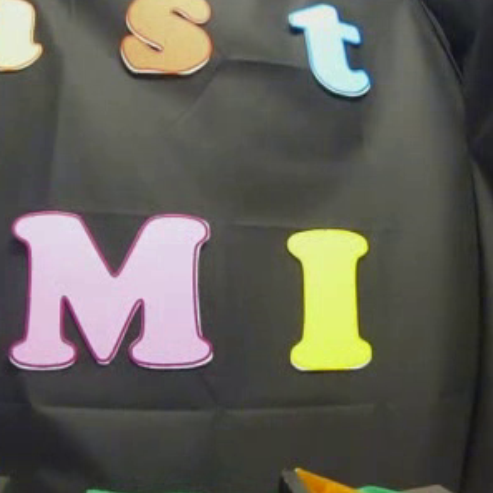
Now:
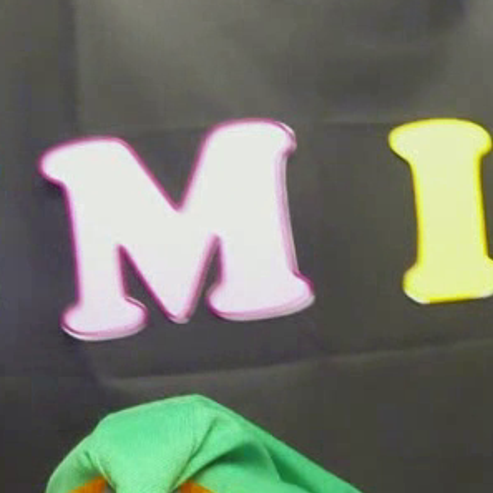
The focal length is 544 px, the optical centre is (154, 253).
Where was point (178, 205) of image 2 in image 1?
[115, 272]
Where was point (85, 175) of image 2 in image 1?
[45, 239]
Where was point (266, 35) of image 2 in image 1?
[202, 149]
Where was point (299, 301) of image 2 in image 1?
[202, 358]
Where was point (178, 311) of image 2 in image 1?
[104, 355]
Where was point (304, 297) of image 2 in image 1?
[207, 356]
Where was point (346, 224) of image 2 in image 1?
[245, 304]
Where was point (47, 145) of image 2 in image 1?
[19, 211]
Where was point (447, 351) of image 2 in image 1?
[324, 412]
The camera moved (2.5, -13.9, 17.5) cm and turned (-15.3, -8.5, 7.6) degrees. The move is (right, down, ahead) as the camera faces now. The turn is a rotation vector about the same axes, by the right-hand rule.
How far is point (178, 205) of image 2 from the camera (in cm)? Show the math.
Match in image 1: (115, 272)
Lens distortion: too large to triangulate
Depth by eye ≈ 74.8 cm
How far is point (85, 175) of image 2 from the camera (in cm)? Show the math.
Match in image 1: (45, 239)
Lens distortion: too large to triangulate
Depth by eye ≈ 75.8 cm
